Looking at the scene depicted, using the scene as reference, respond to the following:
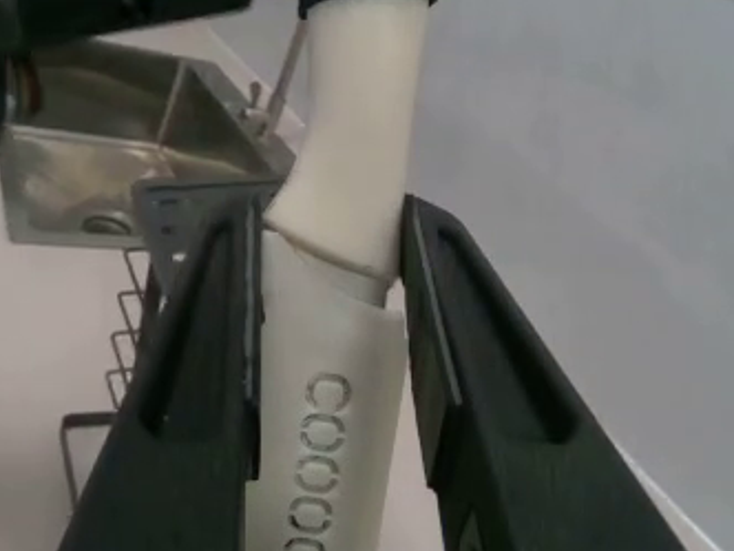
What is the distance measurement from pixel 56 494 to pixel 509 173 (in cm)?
59.4

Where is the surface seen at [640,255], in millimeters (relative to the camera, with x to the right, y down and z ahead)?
(254, -20, 720)

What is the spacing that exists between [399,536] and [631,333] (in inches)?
12.40

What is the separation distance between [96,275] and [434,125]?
488 mm

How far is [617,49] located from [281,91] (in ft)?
1.68

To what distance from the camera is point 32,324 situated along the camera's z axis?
58.0 centimetres

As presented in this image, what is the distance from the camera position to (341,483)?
12.3 cm

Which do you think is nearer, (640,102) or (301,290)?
(301,290)

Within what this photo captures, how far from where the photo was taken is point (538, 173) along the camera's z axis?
81.6 cm

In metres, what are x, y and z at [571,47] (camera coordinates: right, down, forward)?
(0.212, -0.242, 0.783)

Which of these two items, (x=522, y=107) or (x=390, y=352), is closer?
(x=390, y=352)

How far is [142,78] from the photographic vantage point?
4.177 feet

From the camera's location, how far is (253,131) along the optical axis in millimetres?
1078

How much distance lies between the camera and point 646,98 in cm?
71.4

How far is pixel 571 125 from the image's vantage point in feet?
2.57

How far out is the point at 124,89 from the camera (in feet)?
4.14

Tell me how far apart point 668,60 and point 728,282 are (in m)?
0.21

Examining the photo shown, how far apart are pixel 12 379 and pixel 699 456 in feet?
1.89

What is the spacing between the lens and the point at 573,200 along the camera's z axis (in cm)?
77.9

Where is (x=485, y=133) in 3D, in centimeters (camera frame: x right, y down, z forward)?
(13.8, -17.0, 88.1)

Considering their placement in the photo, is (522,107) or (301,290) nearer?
(301,290)
